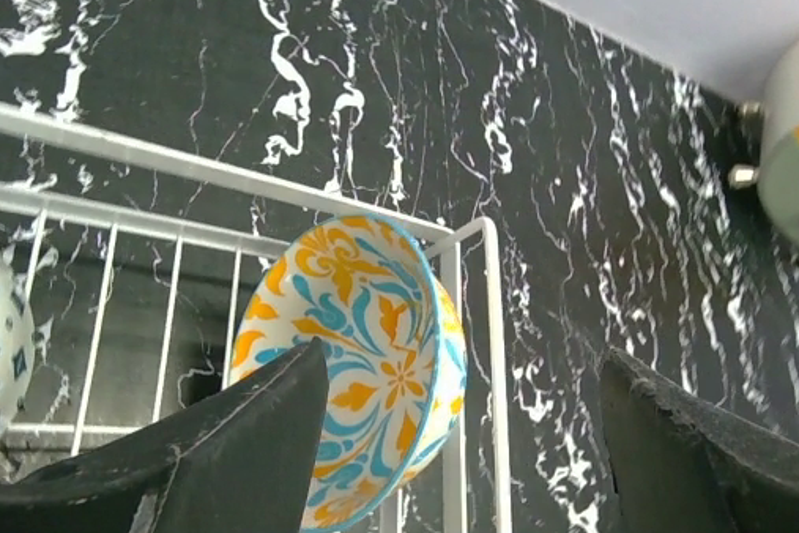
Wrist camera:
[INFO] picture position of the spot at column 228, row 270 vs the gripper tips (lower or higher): Higher
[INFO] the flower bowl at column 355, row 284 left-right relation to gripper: Left
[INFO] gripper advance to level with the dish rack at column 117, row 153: 3.5 inches
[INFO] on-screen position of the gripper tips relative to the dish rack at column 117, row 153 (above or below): Below
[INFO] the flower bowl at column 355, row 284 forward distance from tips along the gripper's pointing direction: 3.7 inches
